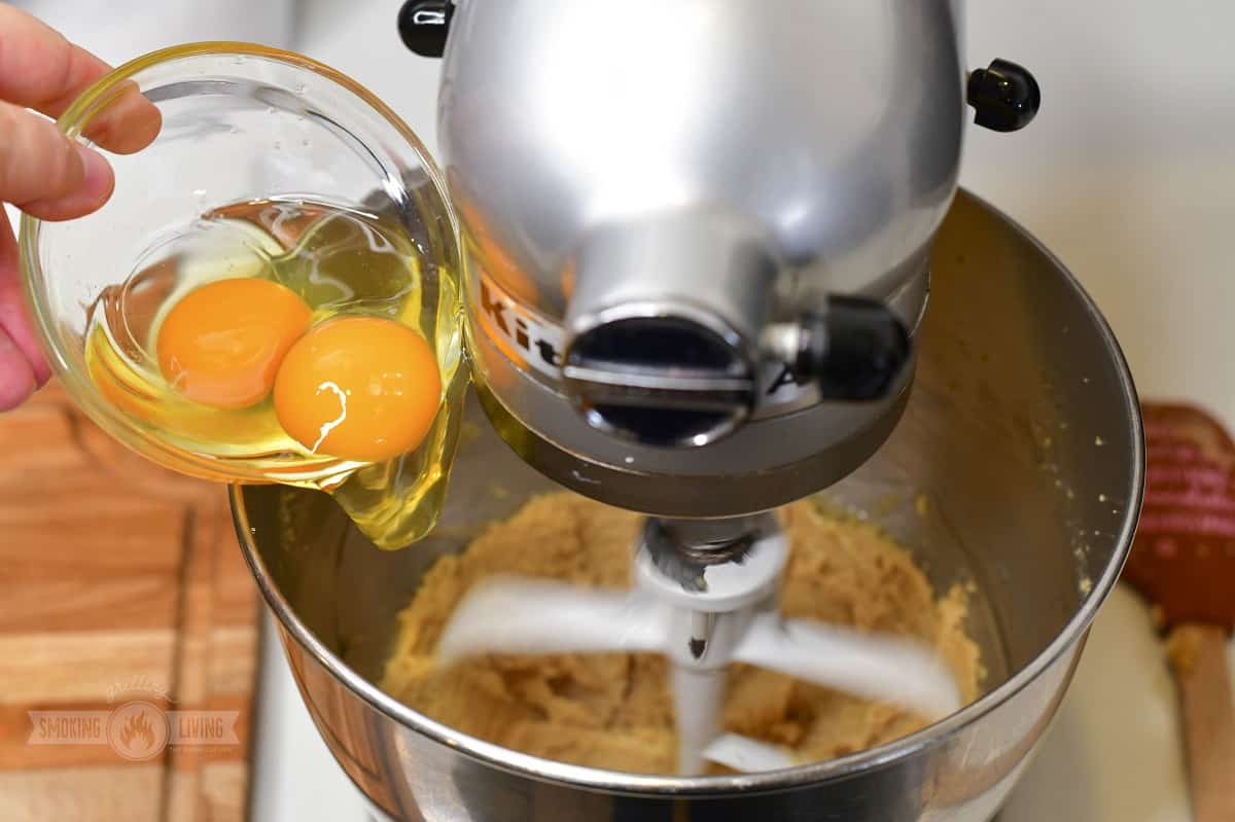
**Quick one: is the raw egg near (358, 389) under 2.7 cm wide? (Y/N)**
N.

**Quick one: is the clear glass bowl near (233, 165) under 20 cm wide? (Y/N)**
Y.

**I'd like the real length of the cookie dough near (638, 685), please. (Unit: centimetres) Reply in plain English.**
Along its longest axis, the cookie dough near (638, 685) measures 16.0 cm.

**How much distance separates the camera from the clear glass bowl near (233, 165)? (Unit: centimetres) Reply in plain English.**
The range from the camera to the clear glass bowl near (233, 165) is 49.2 cm.

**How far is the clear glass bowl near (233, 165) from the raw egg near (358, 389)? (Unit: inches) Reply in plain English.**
The straight-line distance between the clear glass bowl near (233, 165) and the raw egg near (358, 389) is 3.1 in.

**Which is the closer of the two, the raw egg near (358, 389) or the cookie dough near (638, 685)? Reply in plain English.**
In the depth comparison of the raw egg near (358, 389) and the cookie dough near (638, 685), the closer one is the raw egg.

